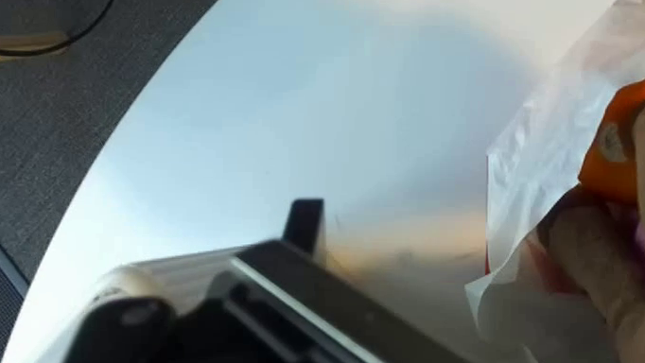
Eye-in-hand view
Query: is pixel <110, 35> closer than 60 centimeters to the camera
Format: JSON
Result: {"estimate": false}
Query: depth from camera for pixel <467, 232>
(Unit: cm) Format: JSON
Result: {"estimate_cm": 35.9}
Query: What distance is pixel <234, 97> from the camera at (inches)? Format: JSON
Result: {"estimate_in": 16.1}
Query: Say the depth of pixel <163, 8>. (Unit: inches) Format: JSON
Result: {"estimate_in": 50.8}
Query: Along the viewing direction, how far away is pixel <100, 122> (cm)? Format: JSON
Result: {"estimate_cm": 130.7}
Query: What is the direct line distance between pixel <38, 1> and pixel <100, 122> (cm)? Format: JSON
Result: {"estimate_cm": 28.9}
